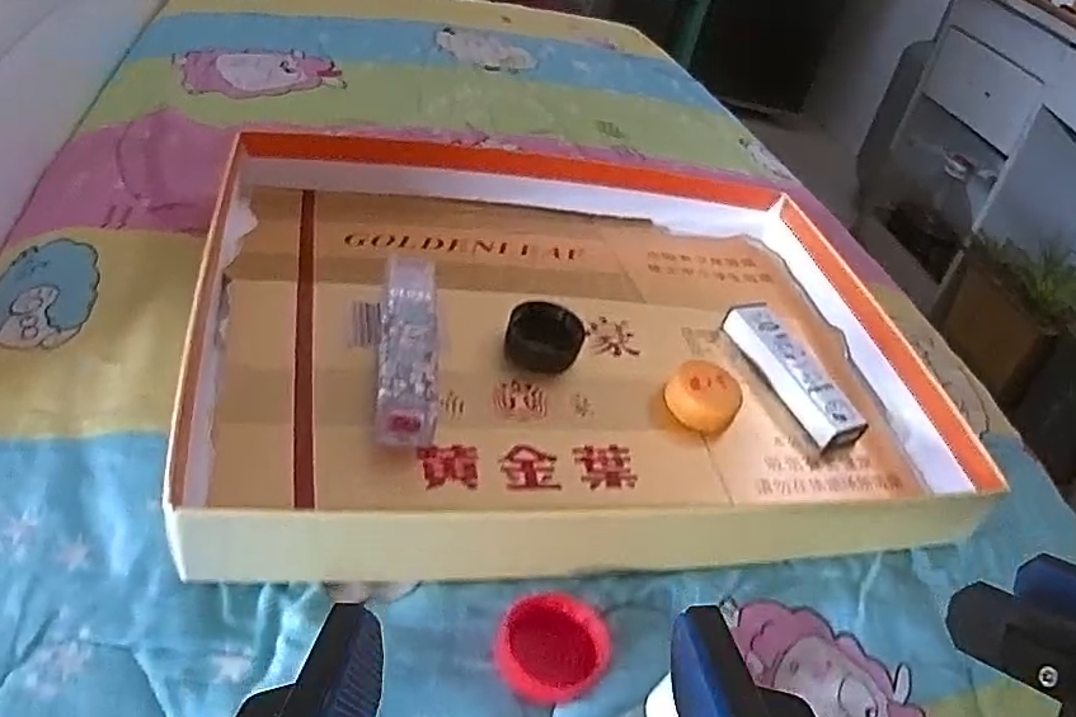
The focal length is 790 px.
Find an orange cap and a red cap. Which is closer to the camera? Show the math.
Orange cap: at (700, 394), depth ≈ 29.7 cm
Red cap: at (551, 647), depth ≈ 21.5 cm
Comparison: 21.5 < 29.7
Closer: red cap
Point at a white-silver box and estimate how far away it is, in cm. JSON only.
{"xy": [794, 368], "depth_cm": 32.5}
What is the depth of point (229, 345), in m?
0.27
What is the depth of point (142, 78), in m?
0.45
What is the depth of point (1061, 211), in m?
1.34
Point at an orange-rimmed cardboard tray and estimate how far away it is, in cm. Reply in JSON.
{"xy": [548, 552], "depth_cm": 22.4}
